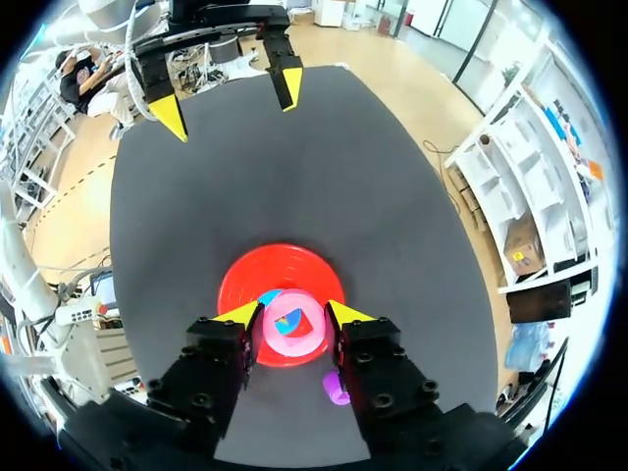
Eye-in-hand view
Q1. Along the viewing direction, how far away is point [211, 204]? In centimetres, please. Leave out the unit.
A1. 31.2

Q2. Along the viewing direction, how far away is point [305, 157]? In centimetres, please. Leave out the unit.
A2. 34.9

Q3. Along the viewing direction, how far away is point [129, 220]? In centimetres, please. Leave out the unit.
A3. 29.3

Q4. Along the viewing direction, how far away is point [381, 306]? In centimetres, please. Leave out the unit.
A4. 28.1

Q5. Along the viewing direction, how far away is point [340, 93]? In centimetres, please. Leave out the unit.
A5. 41.6

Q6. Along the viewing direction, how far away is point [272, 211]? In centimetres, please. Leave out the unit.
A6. 31.5

